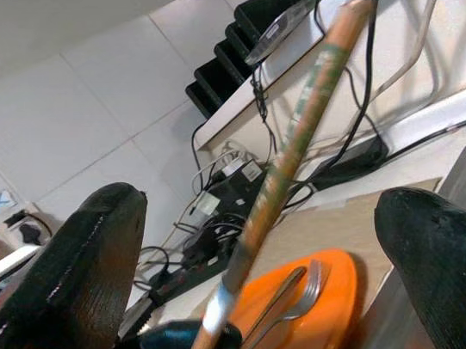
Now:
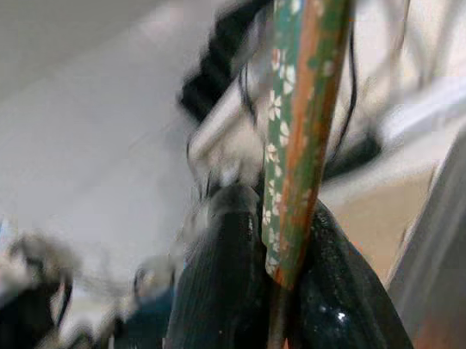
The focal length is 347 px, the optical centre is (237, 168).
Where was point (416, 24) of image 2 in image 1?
[436, 33]
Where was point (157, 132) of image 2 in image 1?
[164, 120]
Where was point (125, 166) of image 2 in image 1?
[129, 150]
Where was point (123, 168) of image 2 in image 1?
[127, 152]
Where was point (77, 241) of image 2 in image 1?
hidden
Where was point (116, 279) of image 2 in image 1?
hidden
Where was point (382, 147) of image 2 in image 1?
[388, 155]
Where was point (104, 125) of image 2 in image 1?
[113, 107]
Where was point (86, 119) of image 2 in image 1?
[95, 100]
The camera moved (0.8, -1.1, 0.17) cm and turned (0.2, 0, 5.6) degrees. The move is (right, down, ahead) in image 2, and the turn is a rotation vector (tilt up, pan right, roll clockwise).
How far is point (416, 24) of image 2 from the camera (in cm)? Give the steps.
Same point in image 1: (436, 33)
Lens distortion: small
Corrected for the turn = (436, 33) rotated by (-0.2, 0, -5.6) degrees = (422, 16)
Disparity in y = 16 − 24 = -8 px, too small to triangulate
Estimated depth ≈ 42.1 cm
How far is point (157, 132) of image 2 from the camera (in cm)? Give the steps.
Same point in image 1: (164, 120)
Lens distortion: small
Corrected for the turn = (164, 120) rotated by (-0.2, 0, -5.6) degrees = (160, 129)
Disparity in x = 160 − 157 = 3 px, too small to triangulate
Estimated depth ≈ 95.2 cm
